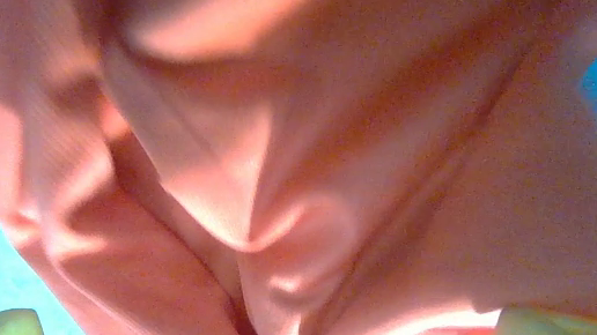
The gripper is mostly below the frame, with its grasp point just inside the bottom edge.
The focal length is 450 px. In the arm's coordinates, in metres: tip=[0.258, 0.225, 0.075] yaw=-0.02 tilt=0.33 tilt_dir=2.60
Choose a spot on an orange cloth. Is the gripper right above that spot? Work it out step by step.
Orange cloth: pixel (288, 139)
Going straight down, the gripper lands at: (309, 239)
Gap right in the picture ≈ -0.007 m
Gap up in the picture ≈ 0.029 m
Picture right, in the arm's axes = (cos(yaw), sin(yaw)) = (cos(-0.02), sin(-0.02)) = (1.000, -0.020)
Picture up, in the arm's axes = (-sin(yaw), cos(yaw)) = (0.020, 1.000)
Move = gap right * picture right + gap up * picture up = -0.007 * (1.000, -0.020) + 0.029 * (0.020, 1.000) = (-0.006, 0.029) m
Goal = tip + move = (0.258, 0.225) + (-0.006, 0.029) = (0.252, 0.254) m
Distance to move = sqrt((-0.006)^2 + 0.029^2) = 0.030 m
Lined up (within 0.02 m)? 0.030 >= 0.02, so no
